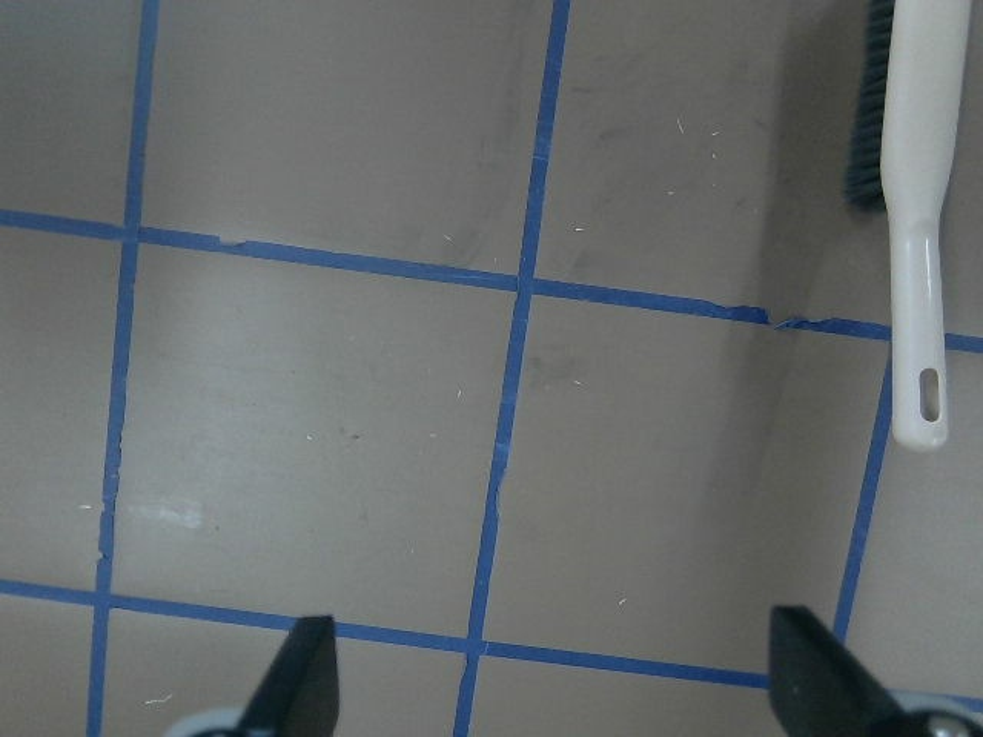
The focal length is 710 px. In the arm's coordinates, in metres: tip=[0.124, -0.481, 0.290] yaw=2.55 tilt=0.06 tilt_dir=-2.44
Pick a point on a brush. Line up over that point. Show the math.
Brush: pixel (922, 186)
Where the gripper would land: (511, 438)
Gap right in the picture: about 0.224 m
Gap up in the picture: about 0.142 m
Picture right, in the arm's axes = (cos(yaw), sin(yaw)) = (cos(2.55), sin(2.55)) = (-0.830, 0.558)
Picture up, in the arm's axes = (-sin(yaw), cos(yaw)) = (-0.558, -0.830)
Move = gap right * picture right + gap up * picture up = 0.224 * (-0.830, 0.558) + 0.142 * (-0.558, -0.830) = (-0.265, 0.007) m
Goal = tip + move = (0.124, -0.481) + (-0.265, 0.007) = (-0.141, -0.474) m
Length of the move = sqrt((-0.265)^2 + 0.007^2) = 0.265 m
Lined up before the move (within 0.02 m)? 0.265 >= 0.02, so no
